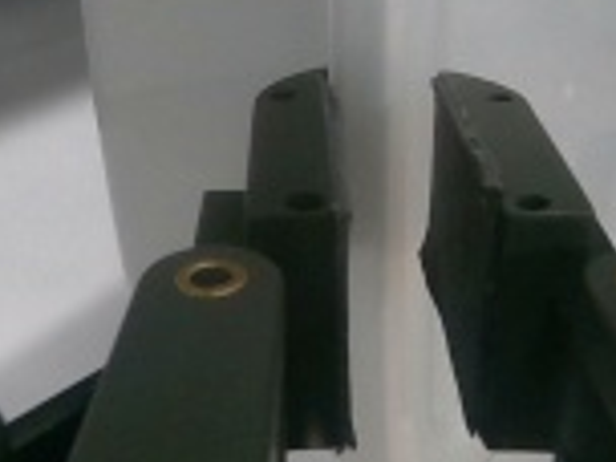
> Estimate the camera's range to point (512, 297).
around 8.2 centimeters
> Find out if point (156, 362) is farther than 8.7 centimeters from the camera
no
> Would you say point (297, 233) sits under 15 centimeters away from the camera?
yes
